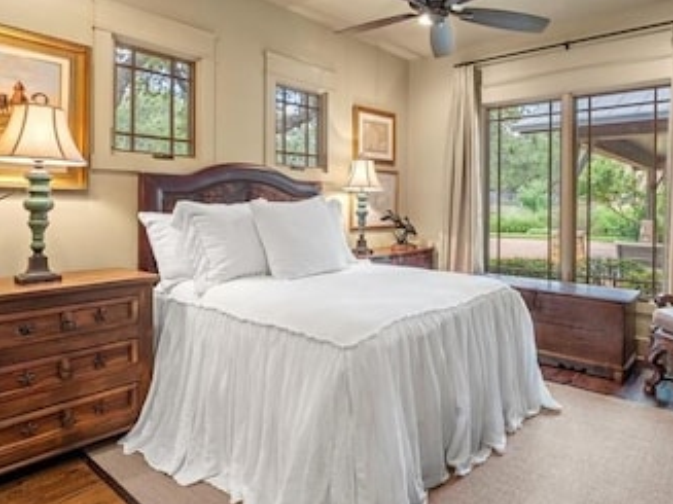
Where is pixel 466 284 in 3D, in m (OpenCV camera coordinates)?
(0.77, 0.18, 2.69)

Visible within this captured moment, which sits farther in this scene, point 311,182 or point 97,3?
point 311,182

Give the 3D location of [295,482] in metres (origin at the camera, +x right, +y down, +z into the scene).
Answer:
(-0.11, 0.81, 1.89)

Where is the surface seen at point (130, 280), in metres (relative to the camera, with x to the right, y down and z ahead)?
(-1.00, 0.12, 2.73)

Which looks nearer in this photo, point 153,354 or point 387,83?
point 153,354

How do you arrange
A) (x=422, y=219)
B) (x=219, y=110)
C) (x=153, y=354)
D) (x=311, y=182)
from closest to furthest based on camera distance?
(x=153, y=354), (x=219, y=110), (x=311, y=182), (x=422, y=219)

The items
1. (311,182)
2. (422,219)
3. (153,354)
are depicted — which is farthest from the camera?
(422,219)

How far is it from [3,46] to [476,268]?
3.82 m

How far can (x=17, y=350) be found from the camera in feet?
8.13

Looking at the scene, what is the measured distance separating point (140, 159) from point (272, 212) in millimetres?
949

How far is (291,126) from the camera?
4214 millimetres

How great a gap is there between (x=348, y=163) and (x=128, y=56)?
203cm

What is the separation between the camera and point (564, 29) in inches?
151

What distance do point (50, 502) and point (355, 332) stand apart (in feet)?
4.98

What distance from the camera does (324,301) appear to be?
232 cm

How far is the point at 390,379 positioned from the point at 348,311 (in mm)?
351

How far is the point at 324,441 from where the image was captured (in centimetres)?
185

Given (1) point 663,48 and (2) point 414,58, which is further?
(2) point 414,58

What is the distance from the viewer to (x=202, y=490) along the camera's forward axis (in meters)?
2.37

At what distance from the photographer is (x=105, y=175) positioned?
324 centimetres

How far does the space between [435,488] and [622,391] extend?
1.67 meters

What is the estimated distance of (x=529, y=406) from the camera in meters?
2.80

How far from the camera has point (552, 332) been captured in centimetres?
352
